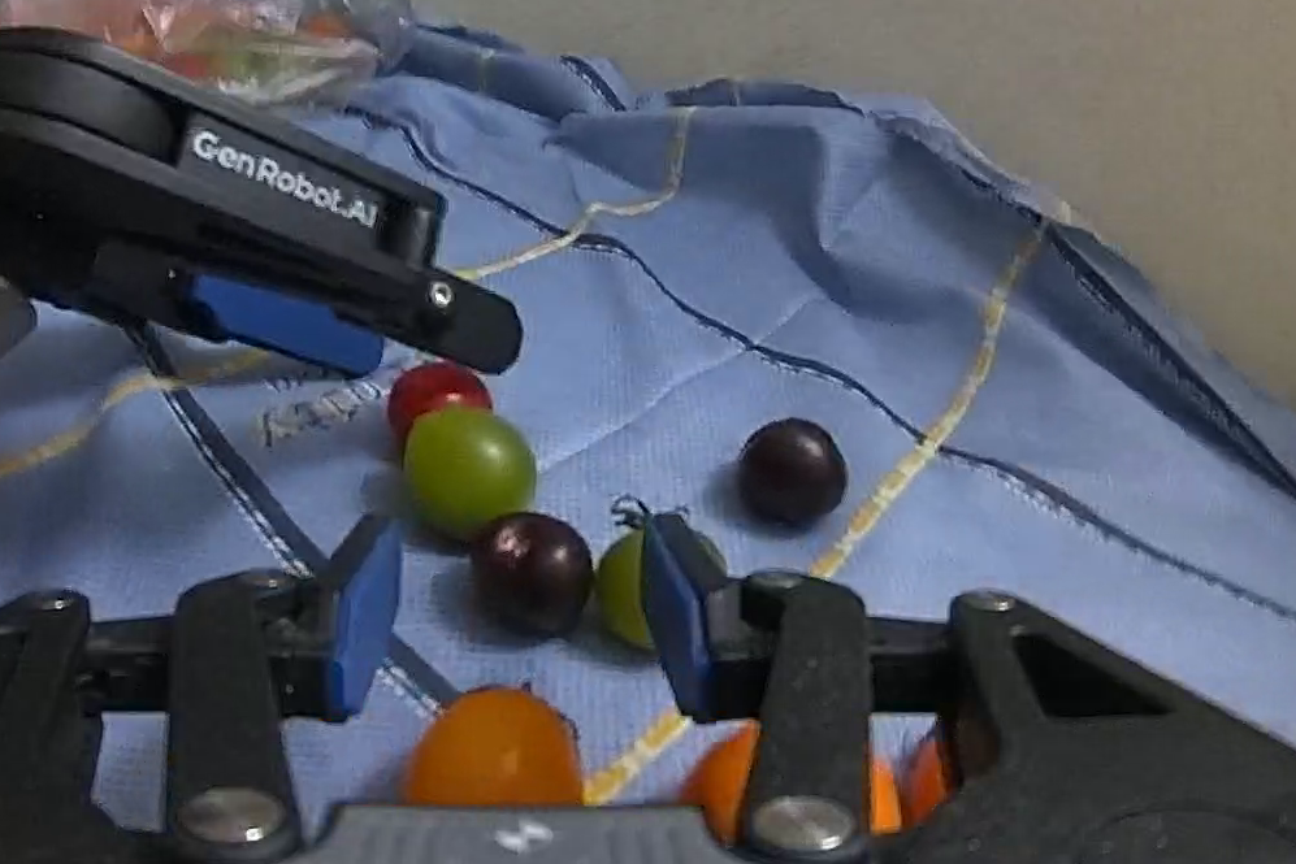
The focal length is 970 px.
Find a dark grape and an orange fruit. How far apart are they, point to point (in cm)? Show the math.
Dark grape: at (532, 573), depth ≈ 19.1 cm
Orange fruit: at (493, 749), depth ≈ 14.5 cm
Gap in the image plane ≈ 1.9 cm
Depth gap = 19.1 - 14.5 = 4.6 cm
Distance = sqrt(gap in the image plane^2 + depth gap^2) = sqrt(1.9^2 + 4.6^2) = 5.0 cm
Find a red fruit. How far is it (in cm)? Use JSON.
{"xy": [437, 390], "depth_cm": 23.8}
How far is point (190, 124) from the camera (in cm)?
14.2
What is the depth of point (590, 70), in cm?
44.5
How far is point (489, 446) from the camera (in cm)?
21.3
